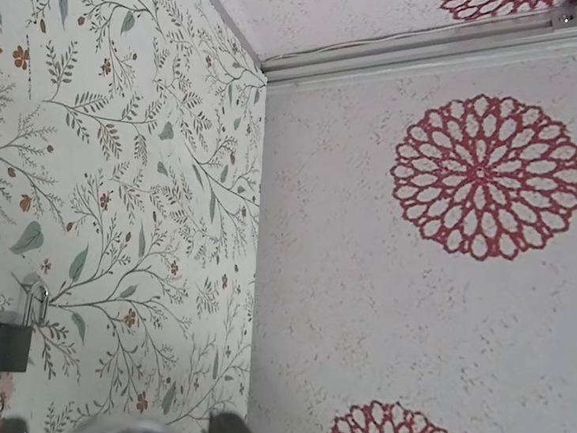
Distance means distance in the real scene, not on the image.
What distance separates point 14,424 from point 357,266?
738mm

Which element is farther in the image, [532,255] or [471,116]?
[471,116]

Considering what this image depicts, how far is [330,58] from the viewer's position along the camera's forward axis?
86.5 centimetres

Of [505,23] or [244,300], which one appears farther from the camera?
[505,23]

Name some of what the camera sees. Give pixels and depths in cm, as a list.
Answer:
- small black padlock (9, 342): 32.8 cm

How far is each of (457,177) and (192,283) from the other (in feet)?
1.299

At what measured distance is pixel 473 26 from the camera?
81.2 cm

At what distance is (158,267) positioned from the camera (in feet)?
1.739

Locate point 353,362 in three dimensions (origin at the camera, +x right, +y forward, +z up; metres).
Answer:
(0.071, 0.785, -0.174)

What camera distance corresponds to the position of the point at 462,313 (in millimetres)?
763

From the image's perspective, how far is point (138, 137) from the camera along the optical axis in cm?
49.6

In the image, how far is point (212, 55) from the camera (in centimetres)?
66.2

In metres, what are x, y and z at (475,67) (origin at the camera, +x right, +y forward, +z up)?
(0.243, 0.825, 0.197)

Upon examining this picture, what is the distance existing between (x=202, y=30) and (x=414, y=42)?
34.1 cm

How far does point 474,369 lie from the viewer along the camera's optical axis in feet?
2.450

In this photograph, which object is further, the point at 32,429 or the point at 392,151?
the point at 392,151

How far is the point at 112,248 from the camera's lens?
45.3 cm

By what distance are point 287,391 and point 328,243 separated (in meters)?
0.200
